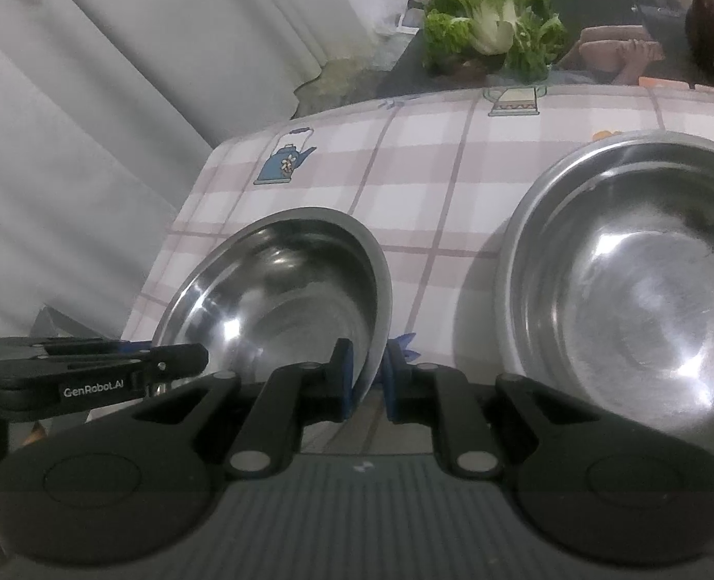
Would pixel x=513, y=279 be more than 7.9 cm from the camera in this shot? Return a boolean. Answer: true
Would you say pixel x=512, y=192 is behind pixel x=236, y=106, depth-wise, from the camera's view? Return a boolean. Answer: false
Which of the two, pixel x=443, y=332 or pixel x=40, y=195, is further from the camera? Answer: pixel x=40, y=195
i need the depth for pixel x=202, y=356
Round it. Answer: 20 cm
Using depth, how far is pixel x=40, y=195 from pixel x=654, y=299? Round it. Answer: 126 cm
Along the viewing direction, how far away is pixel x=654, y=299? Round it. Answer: 15 cm
